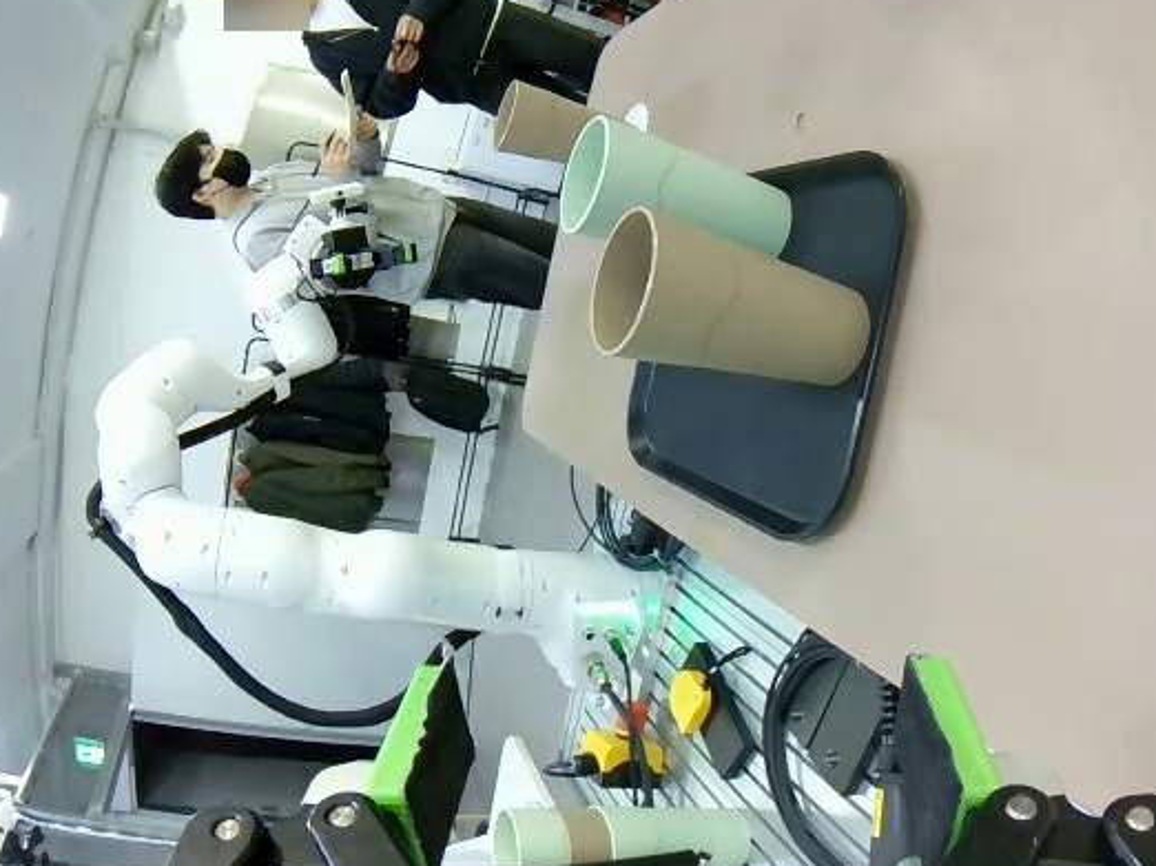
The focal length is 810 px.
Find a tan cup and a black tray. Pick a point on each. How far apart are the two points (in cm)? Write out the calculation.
Tan cup: pixel (689, 297), depth ≈ 42.3 cm
Black tray: pixel (762, 446), depth ≈ 58.5 cm
Offset in the image plane ≈ 9.7 cm
Depth offset = 58.5 - 42.3 = 16.2 cm
Distance = √(offset in the image plane² + depth offset²) = √(9.7² + 16.2²) = 18.9 cm
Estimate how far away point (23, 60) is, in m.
2.09
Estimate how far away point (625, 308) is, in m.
0.49
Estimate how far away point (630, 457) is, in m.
0.80
